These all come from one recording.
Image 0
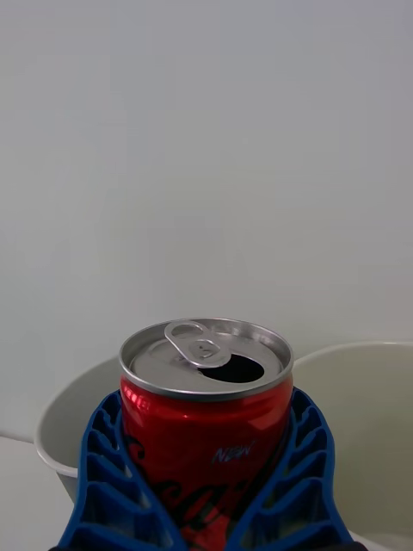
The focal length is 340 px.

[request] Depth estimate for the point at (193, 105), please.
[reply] 32.0 cm
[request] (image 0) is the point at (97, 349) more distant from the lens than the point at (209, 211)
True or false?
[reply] true
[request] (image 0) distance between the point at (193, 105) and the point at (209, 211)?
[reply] 10.1 cm
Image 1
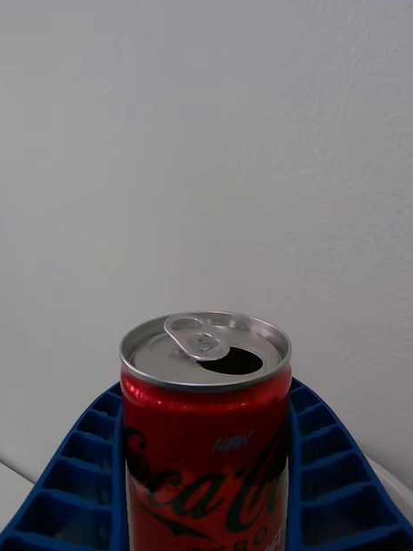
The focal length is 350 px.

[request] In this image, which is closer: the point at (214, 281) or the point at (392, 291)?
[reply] the point at (392, 291)
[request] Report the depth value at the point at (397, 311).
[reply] 20.8 cm
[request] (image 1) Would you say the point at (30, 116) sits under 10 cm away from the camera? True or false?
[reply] false
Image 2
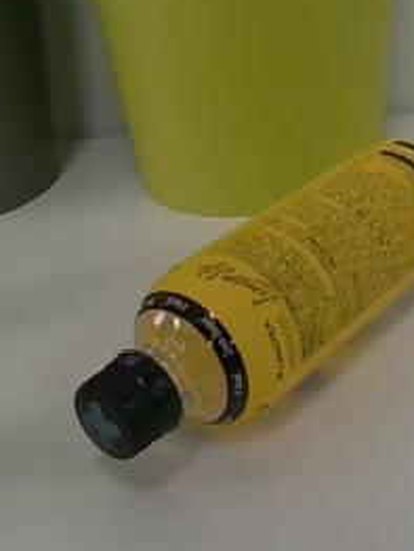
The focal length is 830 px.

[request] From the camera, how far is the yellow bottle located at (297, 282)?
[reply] 29.8 cm
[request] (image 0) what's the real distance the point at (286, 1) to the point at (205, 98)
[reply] 9.6 cm
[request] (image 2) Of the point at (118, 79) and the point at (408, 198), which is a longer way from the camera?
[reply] the point at (118, 79)
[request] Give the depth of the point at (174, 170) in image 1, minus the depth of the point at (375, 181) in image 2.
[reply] -10.1 cm
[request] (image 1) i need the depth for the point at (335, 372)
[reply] 24.0 cm
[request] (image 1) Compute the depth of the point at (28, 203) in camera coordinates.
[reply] 33.5 cm
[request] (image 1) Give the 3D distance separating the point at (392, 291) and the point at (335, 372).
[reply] 7.0 cm
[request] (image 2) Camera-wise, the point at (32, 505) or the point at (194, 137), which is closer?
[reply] the point at (32, 505)
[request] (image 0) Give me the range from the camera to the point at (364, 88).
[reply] 26.1 cm
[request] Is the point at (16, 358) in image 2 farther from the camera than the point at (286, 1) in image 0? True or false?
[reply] true
